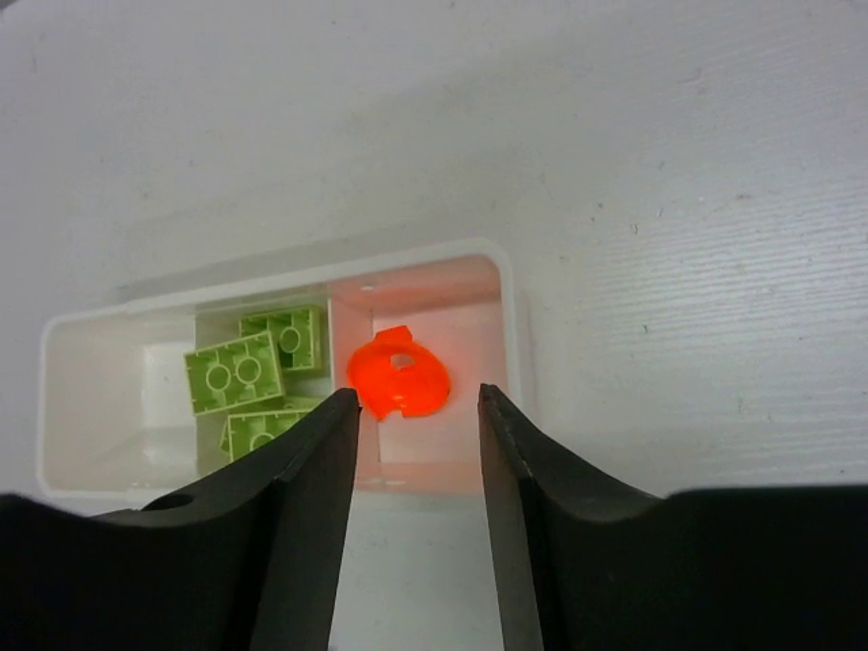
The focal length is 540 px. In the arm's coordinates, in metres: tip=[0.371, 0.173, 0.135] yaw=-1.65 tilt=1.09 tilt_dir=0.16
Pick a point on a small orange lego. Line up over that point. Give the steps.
Small orange lego: pixel (396, 376)
Going straight down, the gripper lands at: (524, 406)
Gap right in the image ≈ -0.054 m
Gap up in the image ≈ 0.014 m
Image right, in the arm's axes = (cos(yaw), sin(yaw)) = (cos(-1.65), sin(-1.65)) = (-0.079, -0.997)
Image up, in the arm's axes = (-sin(yaw), cos(yaw)) = (0.997, -0.079)
Move = gap right · image right + gap up · image up = -0.054 · (-0.079, -0.997) + 0.014 · (0.997, -0.079) = (0.018, 0.053) m
Goal = tip + move = (0.371, 0.173) + (0.018, 0.053) = (0.389, 0.226) m
Length of the move = √(0.018² + 0.053²) = 0.056 m
Already lined up (within 0.02 m)? 0.056 ≥ 0.02, so no
